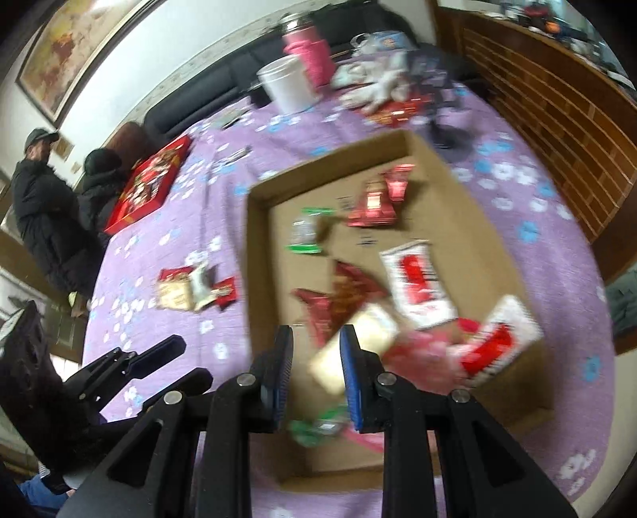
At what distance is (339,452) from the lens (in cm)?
15.5

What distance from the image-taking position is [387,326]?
175mm

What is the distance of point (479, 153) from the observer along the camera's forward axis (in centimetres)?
22.3

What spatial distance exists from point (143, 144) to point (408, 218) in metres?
1.969

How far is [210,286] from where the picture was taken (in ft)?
0.921

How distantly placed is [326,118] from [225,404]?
1.360 ft

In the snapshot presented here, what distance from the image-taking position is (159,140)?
1306mm

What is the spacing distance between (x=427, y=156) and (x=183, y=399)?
0.272 m

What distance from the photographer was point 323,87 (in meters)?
0.416

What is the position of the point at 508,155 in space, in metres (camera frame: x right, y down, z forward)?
(0.219, -0.128, 0.192)

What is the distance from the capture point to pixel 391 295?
190 millimetres

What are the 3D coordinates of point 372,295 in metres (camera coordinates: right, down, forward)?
(0.044, 0.022, 0.189)

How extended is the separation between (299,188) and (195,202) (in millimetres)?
220

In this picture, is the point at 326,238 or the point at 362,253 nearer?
the point at 362,253

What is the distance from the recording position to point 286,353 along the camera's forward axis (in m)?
0.098

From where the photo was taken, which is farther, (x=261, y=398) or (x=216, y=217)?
(x=216, y=217)

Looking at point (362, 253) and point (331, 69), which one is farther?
point (331, 69)
